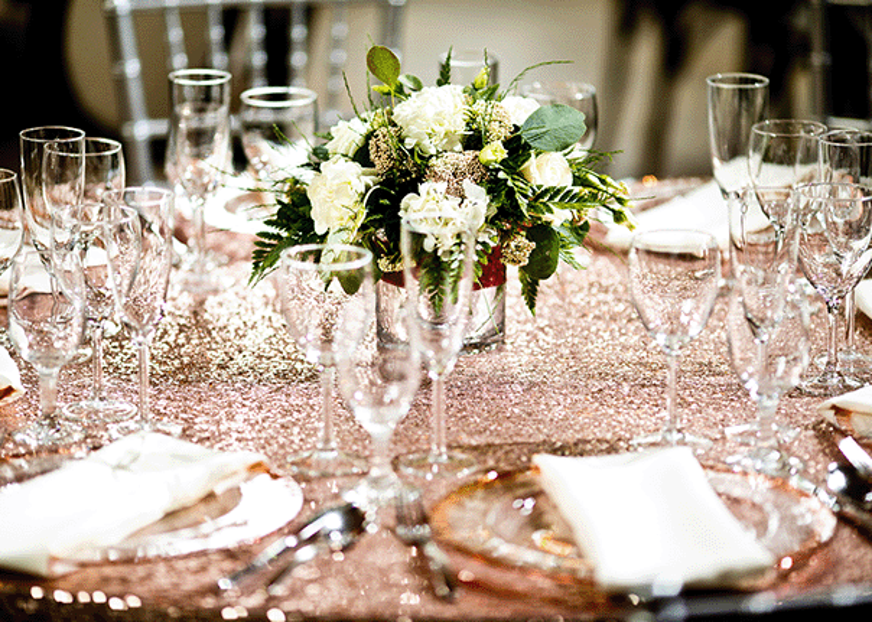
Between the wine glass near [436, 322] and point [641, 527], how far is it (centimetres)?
roughly 26 cm
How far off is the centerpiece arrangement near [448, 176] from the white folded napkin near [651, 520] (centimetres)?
approx 44 cm
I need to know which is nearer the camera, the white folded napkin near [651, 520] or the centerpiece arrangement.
The white folded napkin sits closer.
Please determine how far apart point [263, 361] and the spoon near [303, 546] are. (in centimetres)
approx 43 cm
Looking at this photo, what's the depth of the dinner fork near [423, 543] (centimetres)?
152 cm from the camera.
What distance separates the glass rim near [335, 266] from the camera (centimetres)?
It's about 159 cm away.
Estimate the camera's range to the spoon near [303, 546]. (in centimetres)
152 cm.
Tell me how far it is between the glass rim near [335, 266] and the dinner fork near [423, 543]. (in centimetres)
It's about 24 cm.
